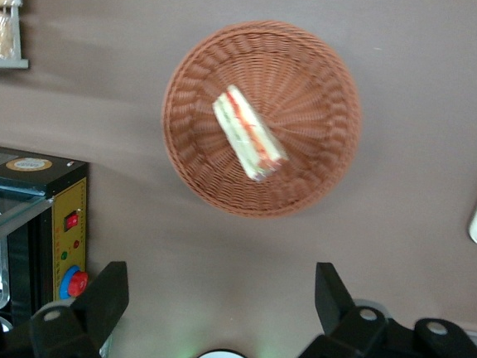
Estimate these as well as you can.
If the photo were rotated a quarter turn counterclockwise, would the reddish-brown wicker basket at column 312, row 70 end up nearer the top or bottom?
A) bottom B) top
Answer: B)
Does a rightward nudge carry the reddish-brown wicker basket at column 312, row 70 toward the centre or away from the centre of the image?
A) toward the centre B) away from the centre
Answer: B)
